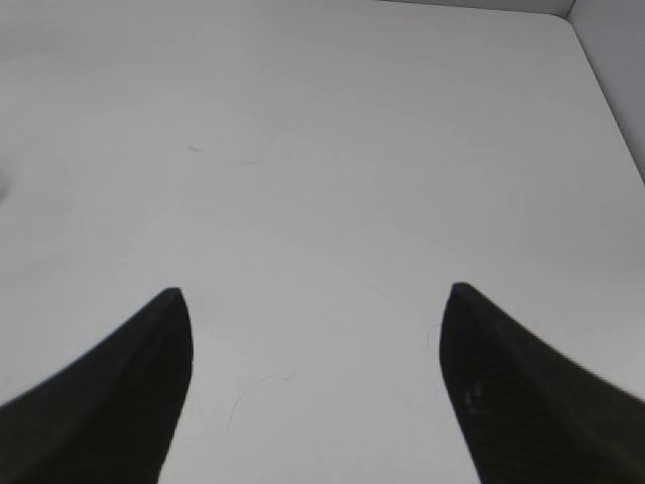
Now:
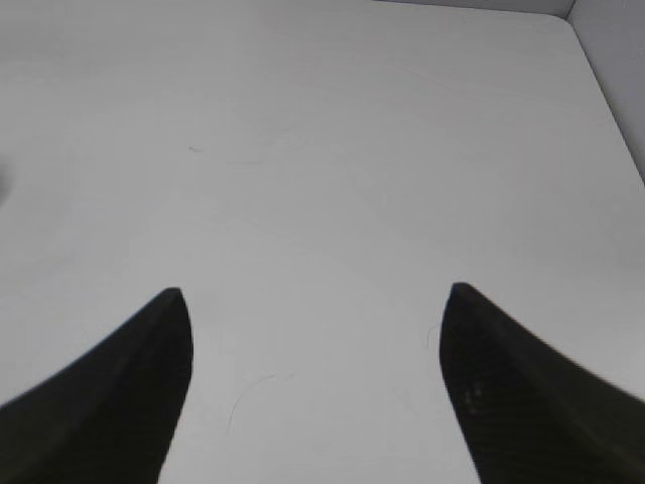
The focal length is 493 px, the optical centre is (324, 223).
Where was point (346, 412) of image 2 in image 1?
[345, 413]
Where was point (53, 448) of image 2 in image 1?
on the gripper
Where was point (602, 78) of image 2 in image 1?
[602, 78]
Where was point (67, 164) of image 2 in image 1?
[66, 164]
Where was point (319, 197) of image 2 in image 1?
[319, 197]
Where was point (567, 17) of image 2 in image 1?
[567, 17]
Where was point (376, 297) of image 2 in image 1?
[376, 298]
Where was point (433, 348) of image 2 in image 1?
[433, 348]
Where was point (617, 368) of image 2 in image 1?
[616, 369]
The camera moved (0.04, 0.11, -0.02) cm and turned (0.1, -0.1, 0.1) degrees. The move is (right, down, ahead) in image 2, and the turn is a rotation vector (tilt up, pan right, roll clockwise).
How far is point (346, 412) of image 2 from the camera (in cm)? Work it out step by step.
Same point in image 1: (345, 413)
Lens distortion: small
Corrected for the turn = (345, 413) rotated by (-0.1, 0.1, -0.1) degrees = (346, 414)
Parallax in y = 414 − 412 = 2 px, too small to triangulate
Depth ≈ 31.0 cm
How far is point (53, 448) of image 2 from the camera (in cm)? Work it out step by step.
Same point in image 1: it moves with the camera, so can't triangulate
Depth ≈ 6.2 cm
